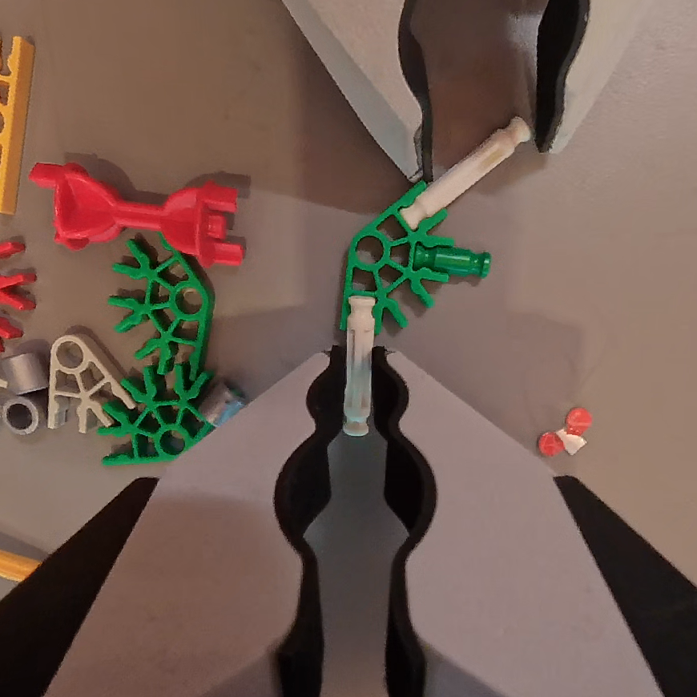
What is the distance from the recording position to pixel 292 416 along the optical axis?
10.7cm

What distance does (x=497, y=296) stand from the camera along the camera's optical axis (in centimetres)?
15.6

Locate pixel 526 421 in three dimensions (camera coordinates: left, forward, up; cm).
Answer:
(-4.4, 15.8, -1.9)

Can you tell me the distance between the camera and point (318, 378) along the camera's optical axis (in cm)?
12.0

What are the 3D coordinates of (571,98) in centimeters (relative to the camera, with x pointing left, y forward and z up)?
(-4.2, 12.7, 4.6)

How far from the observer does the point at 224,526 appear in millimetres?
83

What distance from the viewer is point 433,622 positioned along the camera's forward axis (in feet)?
0.230

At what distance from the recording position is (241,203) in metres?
0.157

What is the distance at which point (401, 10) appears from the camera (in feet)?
0.367

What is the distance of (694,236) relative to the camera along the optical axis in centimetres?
15.2

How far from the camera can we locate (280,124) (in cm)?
15.5
